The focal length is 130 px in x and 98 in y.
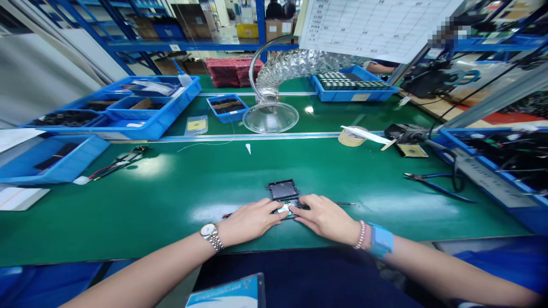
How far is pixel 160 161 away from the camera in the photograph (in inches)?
16.70

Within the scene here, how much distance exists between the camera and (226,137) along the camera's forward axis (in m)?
0.472

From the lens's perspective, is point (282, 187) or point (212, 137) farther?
point (212, 137)

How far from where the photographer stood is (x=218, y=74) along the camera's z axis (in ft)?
2.401

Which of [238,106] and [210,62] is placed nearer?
[238,106]

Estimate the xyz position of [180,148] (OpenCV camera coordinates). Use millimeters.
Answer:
(-320, -27, 444)

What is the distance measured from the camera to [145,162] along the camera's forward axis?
0.420 meters

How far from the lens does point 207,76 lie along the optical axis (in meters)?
0.875

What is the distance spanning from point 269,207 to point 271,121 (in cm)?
36.8

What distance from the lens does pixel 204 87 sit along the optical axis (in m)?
0.838

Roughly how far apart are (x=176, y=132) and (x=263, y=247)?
0.555 m

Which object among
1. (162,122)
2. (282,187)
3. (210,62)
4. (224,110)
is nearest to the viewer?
(282,187)

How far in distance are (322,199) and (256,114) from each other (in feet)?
1.306

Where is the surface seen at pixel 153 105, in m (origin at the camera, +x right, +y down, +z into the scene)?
(-0.518, -0.276, 0.561)

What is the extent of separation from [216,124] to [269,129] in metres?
0.244

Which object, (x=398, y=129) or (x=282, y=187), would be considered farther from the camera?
(x=398, y=129)

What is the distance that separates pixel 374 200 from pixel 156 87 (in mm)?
968

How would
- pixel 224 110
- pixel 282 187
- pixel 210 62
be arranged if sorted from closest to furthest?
pixel 282 187 → pixel 224 110 → pixel 210 62

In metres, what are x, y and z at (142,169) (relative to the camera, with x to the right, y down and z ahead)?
(-0.407, 0.060, 0.404)

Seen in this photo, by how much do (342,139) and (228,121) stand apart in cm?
43.4

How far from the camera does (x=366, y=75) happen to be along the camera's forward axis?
0.814 meters

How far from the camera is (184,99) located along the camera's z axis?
0.581 meters

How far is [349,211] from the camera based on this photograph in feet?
1.034
